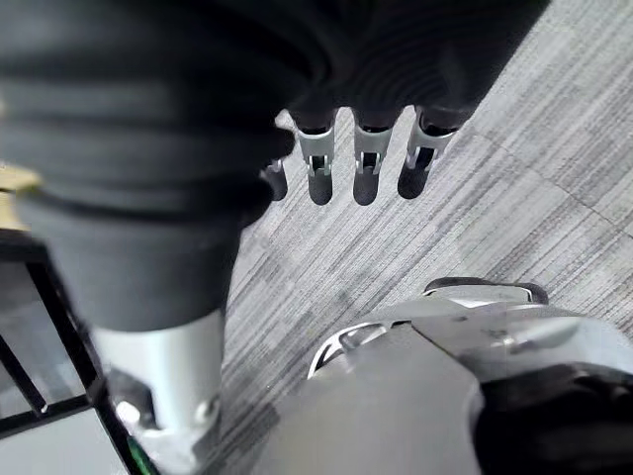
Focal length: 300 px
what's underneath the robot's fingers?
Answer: the grey streaky floor is under the fingers.
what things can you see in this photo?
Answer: robot fingers, a grey and silver robot part, streaky grey floor, black frame
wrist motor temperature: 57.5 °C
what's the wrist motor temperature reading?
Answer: 57.5 °C
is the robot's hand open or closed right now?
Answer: it looks open, with the fingers stretched out.
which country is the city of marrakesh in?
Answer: morocco
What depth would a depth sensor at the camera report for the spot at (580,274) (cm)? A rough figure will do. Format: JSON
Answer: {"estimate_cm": 48}
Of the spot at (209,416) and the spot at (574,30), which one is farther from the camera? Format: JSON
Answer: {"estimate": "spot at (574,30)"}
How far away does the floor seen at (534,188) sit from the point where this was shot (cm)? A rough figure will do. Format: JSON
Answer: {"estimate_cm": 51}
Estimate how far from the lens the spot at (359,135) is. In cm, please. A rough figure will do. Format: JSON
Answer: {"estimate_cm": 14}
